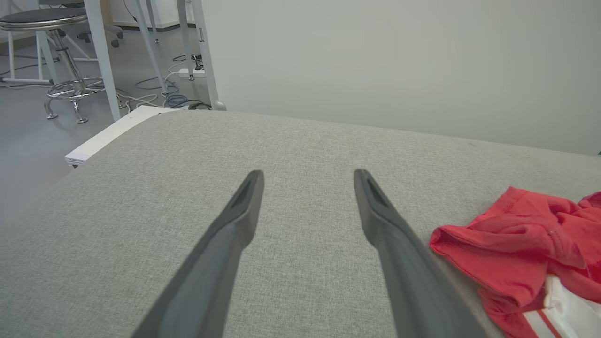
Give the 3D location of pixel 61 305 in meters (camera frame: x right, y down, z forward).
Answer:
(-0.202, 0.122, 0.179)

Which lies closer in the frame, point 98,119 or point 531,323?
point 531,323

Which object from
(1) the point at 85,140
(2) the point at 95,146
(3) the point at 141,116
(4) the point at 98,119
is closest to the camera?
(2) the point at 95,146

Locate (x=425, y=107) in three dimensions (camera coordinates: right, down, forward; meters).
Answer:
(0.339, -0.145, 0.613)

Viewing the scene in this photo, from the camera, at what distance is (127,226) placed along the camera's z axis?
9.38 inches

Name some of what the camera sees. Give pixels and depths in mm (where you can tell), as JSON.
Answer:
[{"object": "stool", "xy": [56, 28]}, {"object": "garment", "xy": [517, 240], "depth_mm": 188}]

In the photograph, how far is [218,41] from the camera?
2.022 feet

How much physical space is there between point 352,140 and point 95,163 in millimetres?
397

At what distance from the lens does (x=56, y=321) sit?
171mm

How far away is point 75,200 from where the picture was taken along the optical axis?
26.7cm

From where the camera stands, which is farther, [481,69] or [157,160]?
[481,69]

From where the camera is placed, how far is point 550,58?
0.483 metres

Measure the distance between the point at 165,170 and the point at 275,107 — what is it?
449mm

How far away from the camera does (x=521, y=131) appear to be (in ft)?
1.963

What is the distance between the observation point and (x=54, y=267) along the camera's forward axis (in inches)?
7.93

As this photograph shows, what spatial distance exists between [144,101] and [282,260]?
1.366m

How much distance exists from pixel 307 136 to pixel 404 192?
175 millimetres

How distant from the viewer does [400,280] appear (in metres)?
0.062
